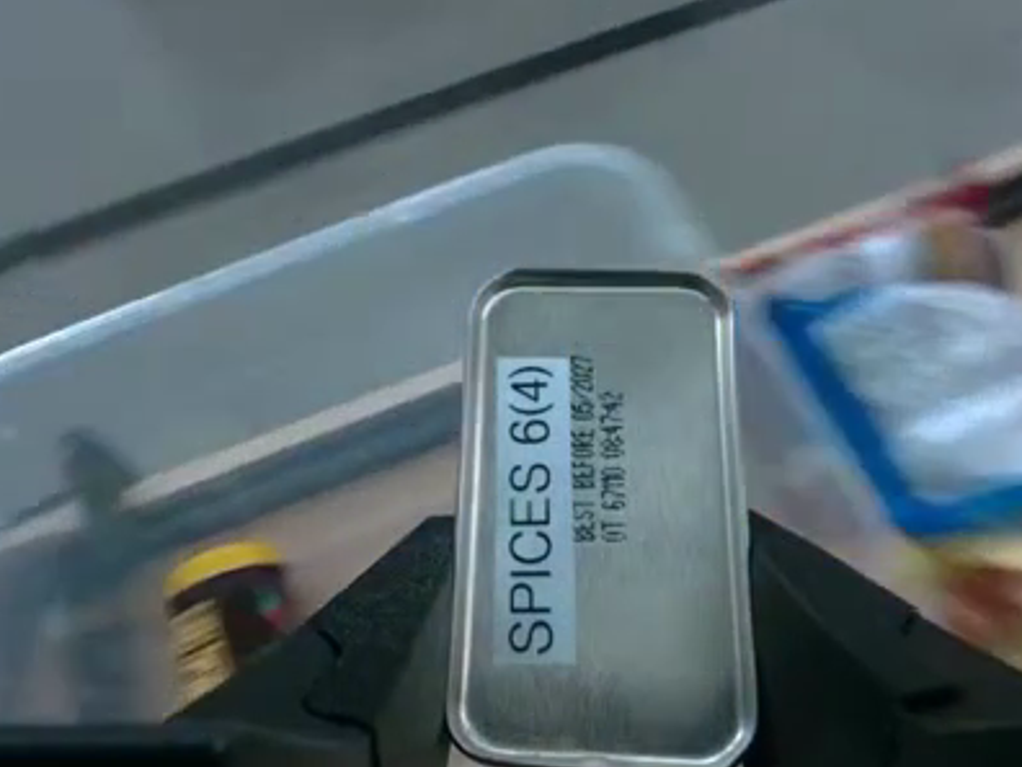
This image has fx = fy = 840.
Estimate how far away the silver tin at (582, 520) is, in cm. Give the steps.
Actual size ≈ 3.1 cm
Edge pixels: (460, 514), (743, 529)
Size in pixels = √((743 − 460)² + (529 − 514)²) = 283 px
Depth = focal length × actual size / size in pixels = 840 × 3.1 / 283 = 9.2 cm
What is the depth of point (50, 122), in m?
1.80
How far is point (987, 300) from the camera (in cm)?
29.6
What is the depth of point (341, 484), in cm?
40.6
